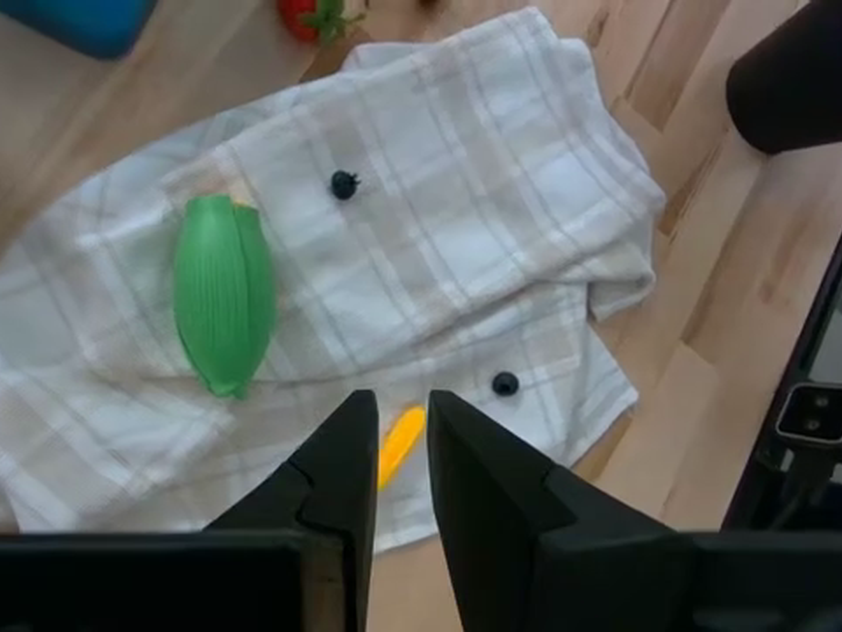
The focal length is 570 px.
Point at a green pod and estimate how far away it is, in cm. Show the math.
Position in the image: (225, 297)
Endpoints: (225, 195), (225, 395)
Size in pixels = 395 - 195 = 200 px
Physical size ≈ 9.0 cm
Distance = focal length * physical size / size in pixels = 570 * 9.0 / 200 = 25.6 cm
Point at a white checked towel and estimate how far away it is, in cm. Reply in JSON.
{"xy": [448, 272], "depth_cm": 32.7}
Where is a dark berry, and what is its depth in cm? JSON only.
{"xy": [342, 185], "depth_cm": 29.9}
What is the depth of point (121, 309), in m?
0.263
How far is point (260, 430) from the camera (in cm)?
29.8
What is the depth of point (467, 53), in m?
0.334
